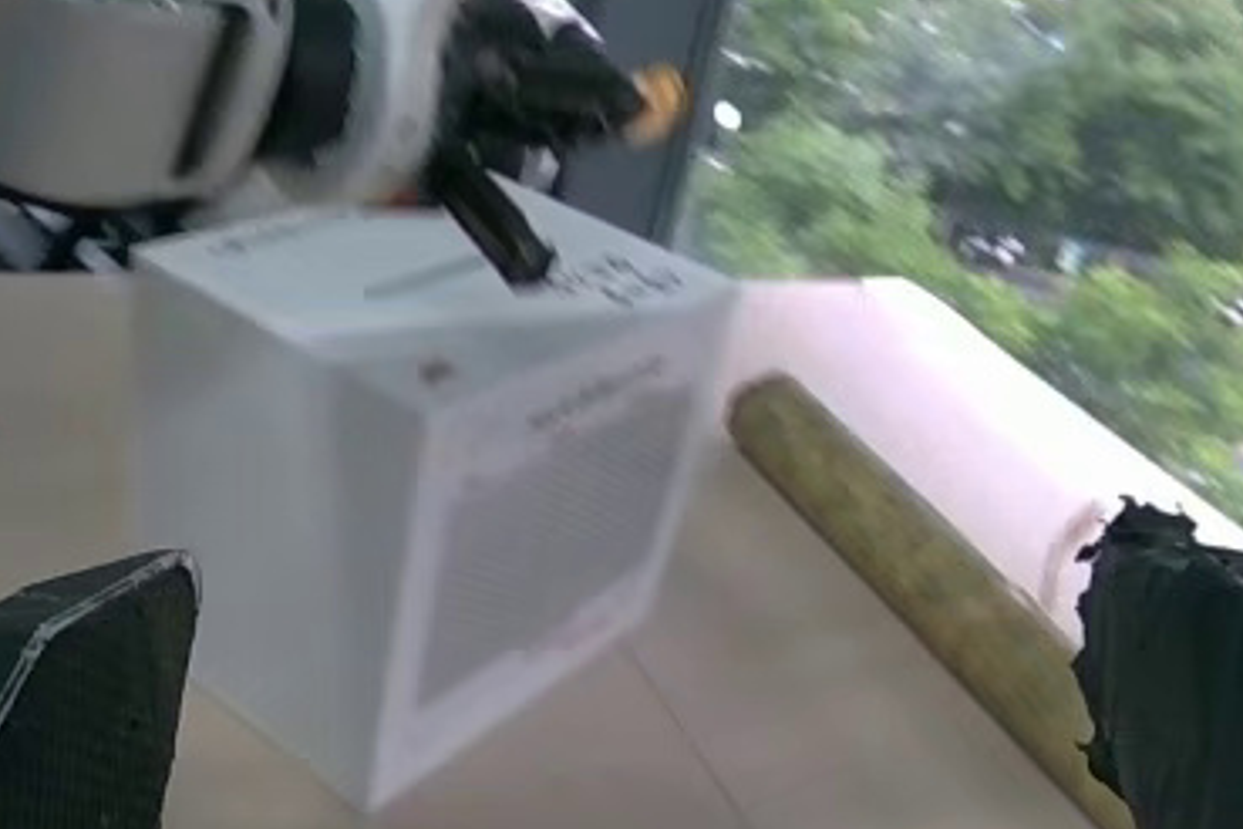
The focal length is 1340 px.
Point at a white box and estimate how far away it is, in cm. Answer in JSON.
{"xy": [416, 470], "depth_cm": 34.7}
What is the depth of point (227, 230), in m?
0.421
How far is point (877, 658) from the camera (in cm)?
53.1
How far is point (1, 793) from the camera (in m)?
0.069
